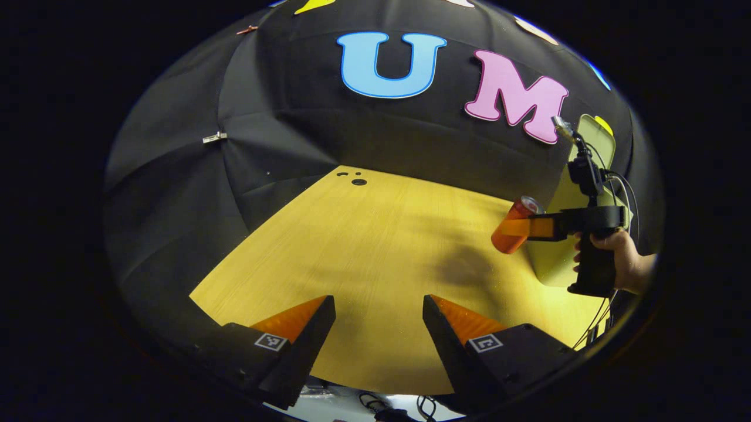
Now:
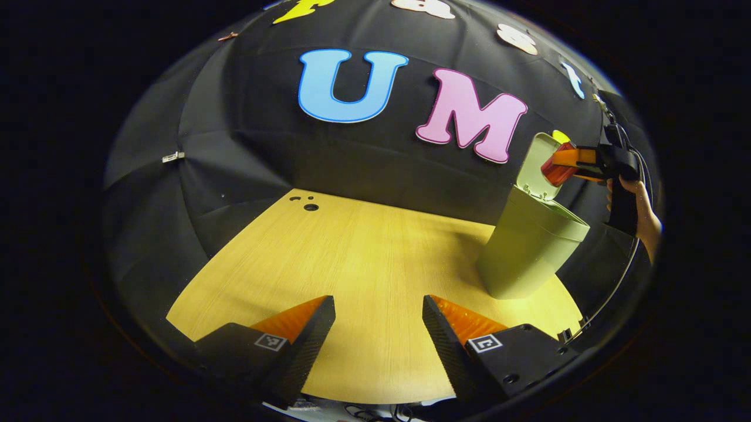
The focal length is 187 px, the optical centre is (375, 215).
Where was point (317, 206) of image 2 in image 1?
[364, 181]
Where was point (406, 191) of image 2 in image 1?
[457, 170]
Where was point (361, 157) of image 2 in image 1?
[410, 134]
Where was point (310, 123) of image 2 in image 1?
[356, 101]
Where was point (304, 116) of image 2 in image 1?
[350, 93]
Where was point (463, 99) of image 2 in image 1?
[507, 79]
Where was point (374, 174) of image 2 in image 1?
[424, 151]
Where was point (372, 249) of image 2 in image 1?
[422, 225]
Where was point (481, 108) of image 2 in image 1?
[526, 88]
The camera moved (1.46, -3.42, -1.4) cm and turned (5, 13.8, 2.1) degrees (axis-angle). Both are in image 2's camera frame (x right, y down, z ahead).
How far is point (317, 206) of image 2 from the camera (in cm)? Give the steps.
Same point in image 1: (364, 181)
Lens distortion: small
Corrected for the turn = (364, 181) rotated by (-5, -13.8, -2.1) degrees = (317, 198)
Disparity in y = 198 − 206 = -8 px, too small to triangulate
Depth by eye ≈ 66.4 cm
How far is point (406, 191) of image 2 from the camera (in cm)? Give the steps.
Same point in image 1: (457, 170)
Lens distortion: too large to triangulate
Depth by eye ≈ 67.6 cm
